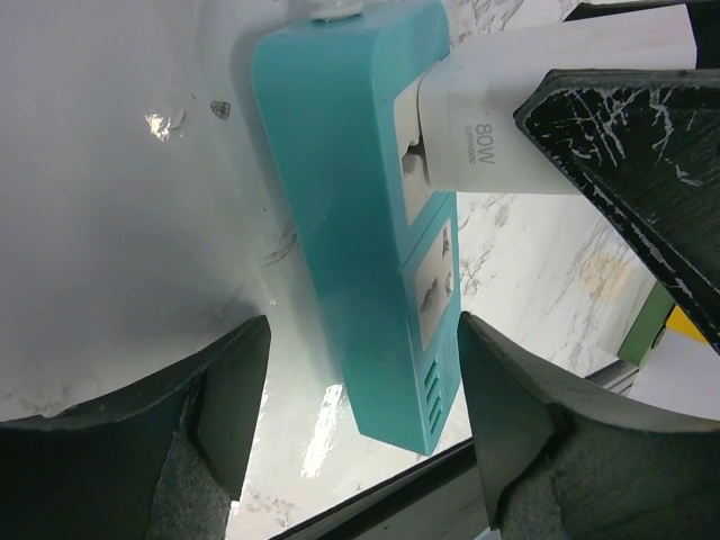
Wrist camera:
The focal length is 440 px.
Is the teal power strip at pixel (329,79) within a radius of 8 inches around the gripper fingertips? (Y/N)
Y
